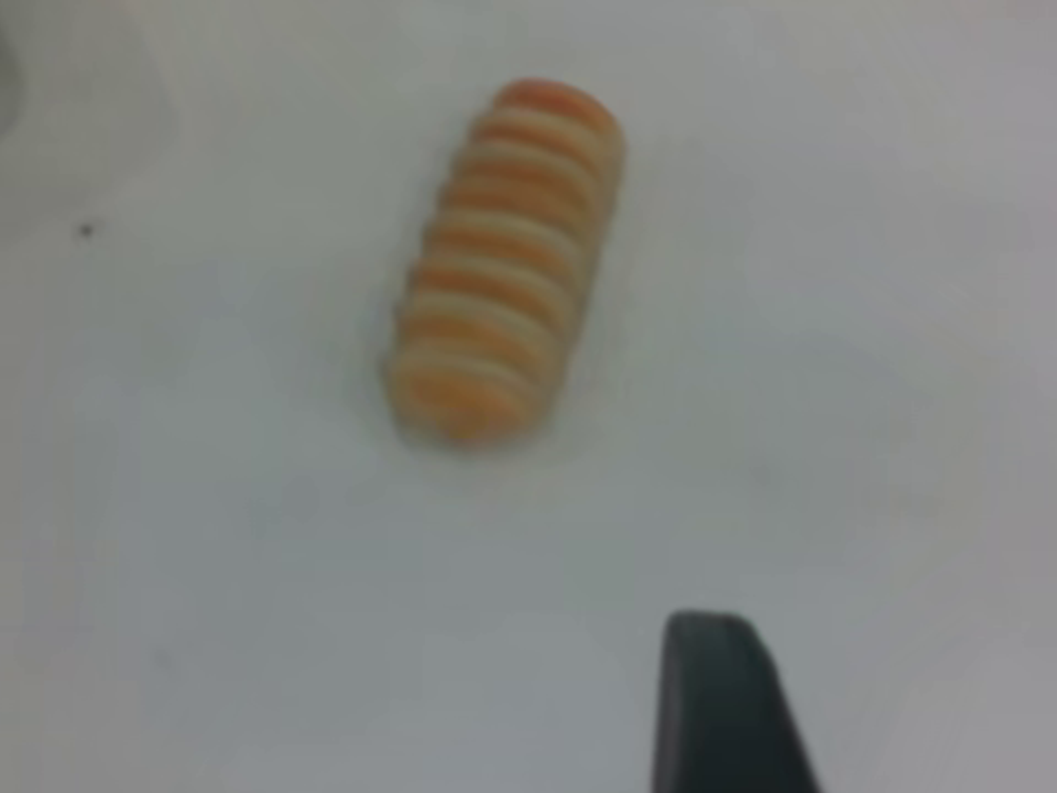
The width across the bread works out to 6 cm.
In this image, the depth of the bread is roughly 46 cm.
The estimated length of the bread is 14 cm.
